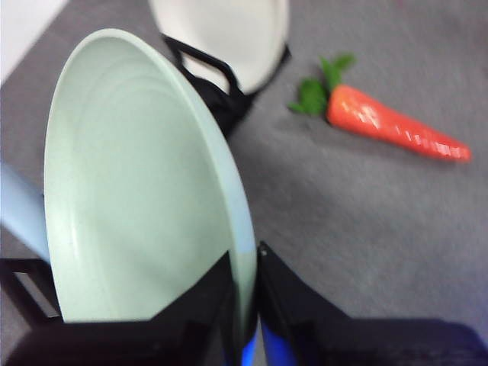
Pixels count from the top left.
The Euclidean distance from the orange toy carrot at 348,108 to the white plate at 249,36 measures 5 inches.
